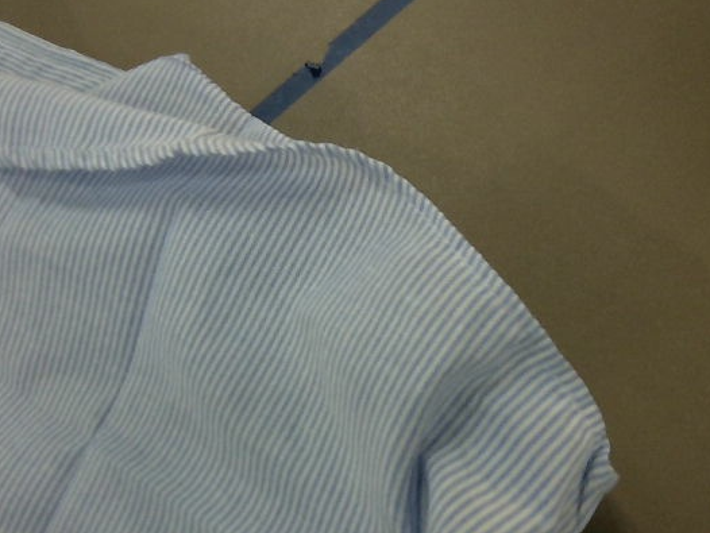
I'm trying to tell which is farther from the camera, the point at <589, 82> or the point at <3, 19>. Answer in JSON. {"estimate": "point at <3, 19>"}
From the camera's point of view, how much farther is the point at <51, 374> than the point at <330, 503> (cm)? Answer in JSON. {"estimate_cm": 4.1}
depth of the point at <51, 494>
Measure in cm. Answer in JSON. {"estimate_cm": 20.1}
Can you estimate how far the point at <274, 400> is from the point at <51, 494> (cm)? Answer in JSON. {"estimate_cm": 8.2}
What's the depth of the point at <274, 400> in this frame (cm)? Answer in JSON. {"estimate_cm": 18.2}
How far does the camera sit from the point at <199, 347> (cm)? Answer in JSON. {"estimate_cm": 18.9}
